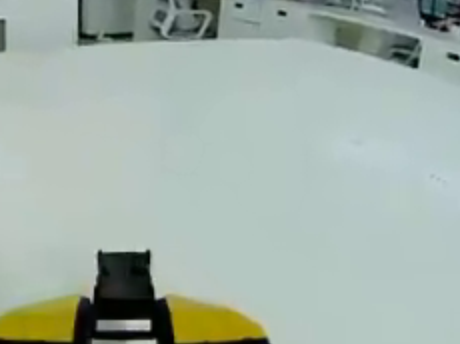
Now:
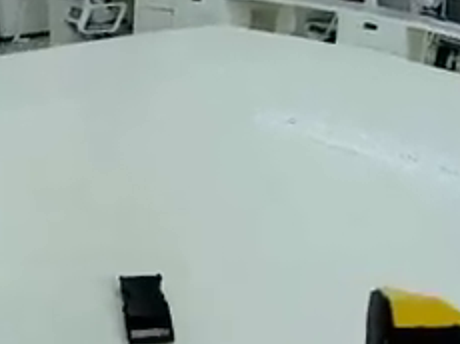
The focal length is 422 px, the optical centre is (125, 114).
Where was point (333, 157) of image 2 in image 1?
[387, 185]
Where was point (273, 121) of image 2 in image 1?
[330, 139]
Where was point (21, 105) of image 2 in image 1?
[67, 94]
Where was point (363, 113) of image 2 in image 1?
[430, 141]
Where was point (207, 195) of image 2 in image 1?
[233, 209]
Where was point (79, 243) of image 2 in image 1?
[74, 240]
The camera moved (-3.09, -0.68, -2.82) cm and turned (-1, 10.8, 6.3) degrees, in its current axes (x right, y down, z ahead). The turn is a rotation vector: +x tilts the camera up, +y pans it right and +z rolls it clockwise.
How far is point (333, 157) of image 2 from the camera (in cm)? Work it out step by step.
Same point in image 1: (387, 185)
Lens distortion: too large to triangulate
Depth by eye ≈ 32.2 cm
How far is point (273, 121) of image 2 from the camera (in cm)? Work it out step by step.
Same point in image 1: (330, 139)
Lens distortion: too large to triangulate
Depth by eye ≈ 40.4 cm
